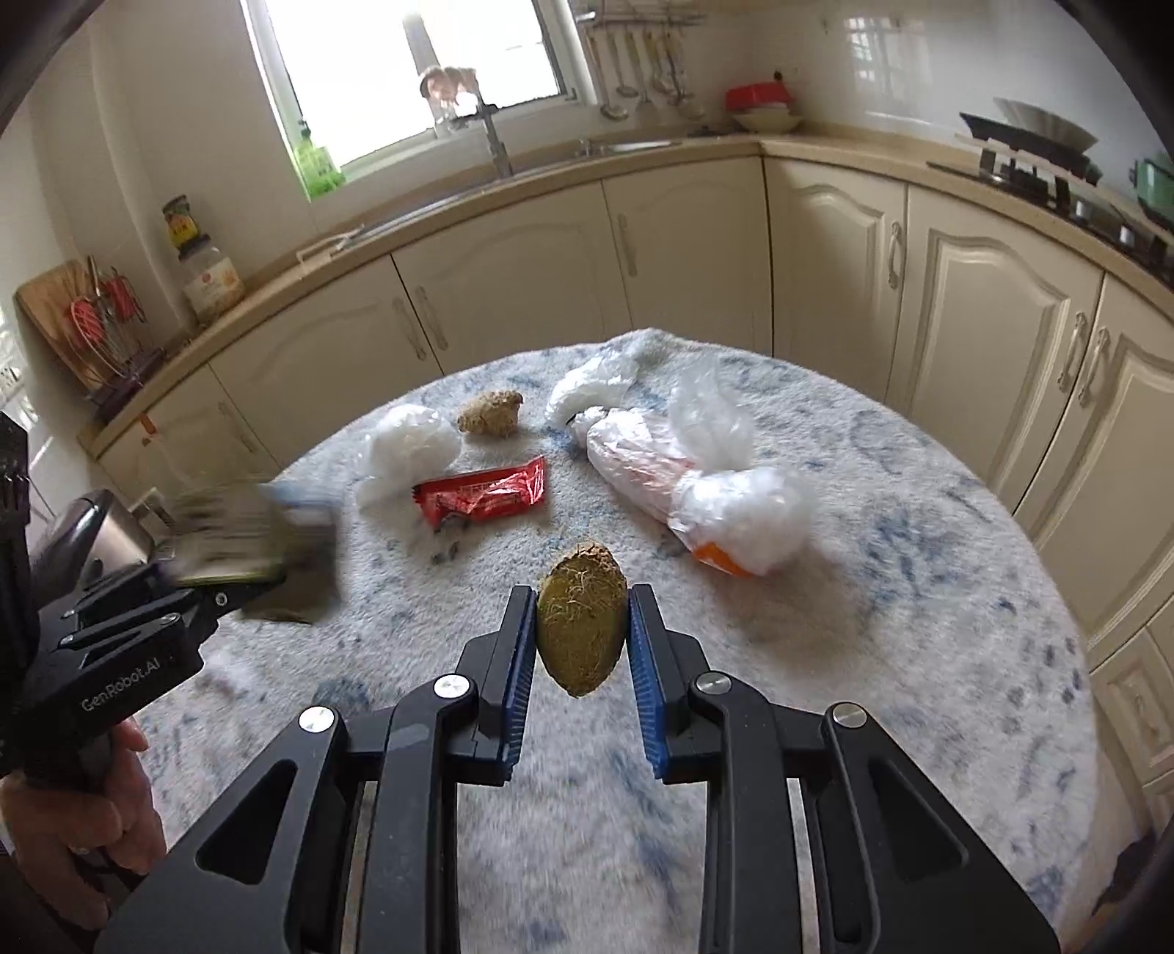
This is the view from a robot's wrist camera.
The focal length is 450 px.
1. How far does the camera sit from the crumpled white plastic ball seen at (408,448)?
23.6 cm.
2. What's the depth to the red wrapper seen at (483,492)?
23.7 cm.
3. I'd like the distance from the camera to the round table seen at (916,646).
12.8 cm.
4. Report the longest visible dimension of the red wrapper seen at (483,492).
6.9 cm.
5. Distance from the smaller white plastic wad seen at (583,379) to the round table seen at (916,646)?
21.3 cm.
